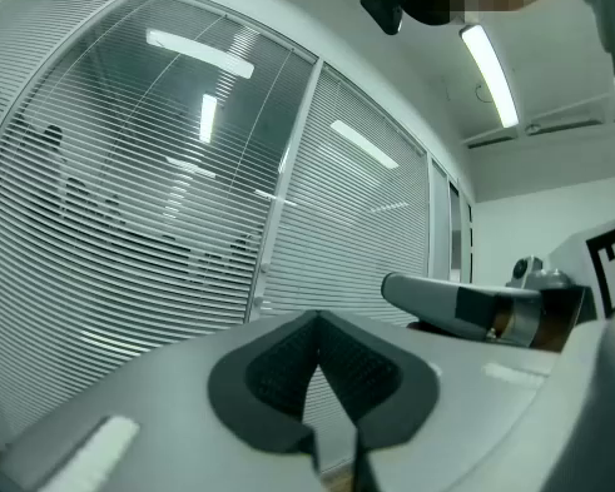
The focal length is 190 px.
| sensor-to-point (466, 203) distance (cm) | 179.7 |
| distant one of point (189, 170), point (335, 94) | point (335, 94) |
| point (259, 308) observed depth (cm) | 61.7 |
